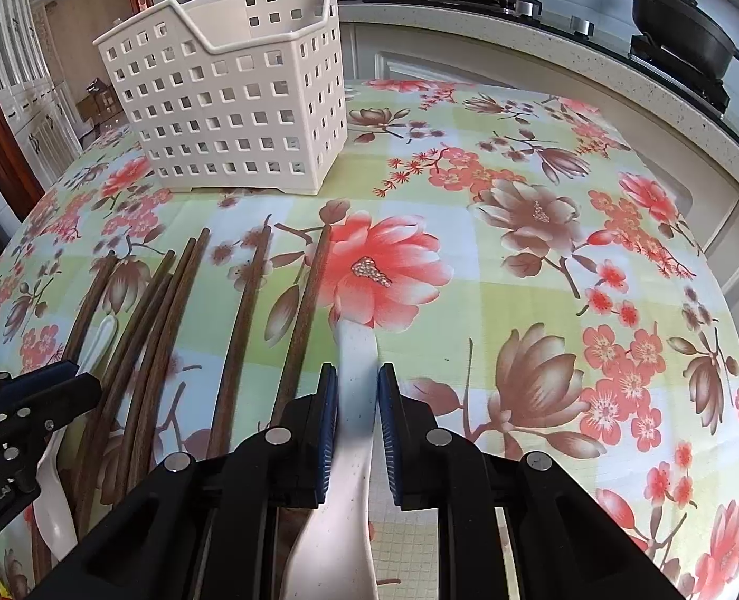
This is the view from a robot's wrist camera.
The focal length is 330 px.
i need the depth for the wider white spoon located at column 354, row 422
Report lengths in cm.

About 11.9 cm.

Using depth, how far is the wider white spoon located at column 354, row 422 from the cream perforated utensil basket located at column 236, row 106? Report lengths in cm.

About 17.5 cm.

Estimate the distance from the camera to the cream perforated utensil basket located at column 236, row 106. Report lengths in cm.

About 15.1 cm.

Which is the more faraway one, the spot at column 574, row 90 or the spot at column 311, row 401?

The spot at column 574, row 90.

For the log: distance between the spot at column 593, row 141 and the spot at column 473, row 253? Report lengths in cm.

About 25.9 cm.

dist the spot at column 343, row 178 to the spot at column 311, row 401? Report lengths in cm.

About 16.7 cm.

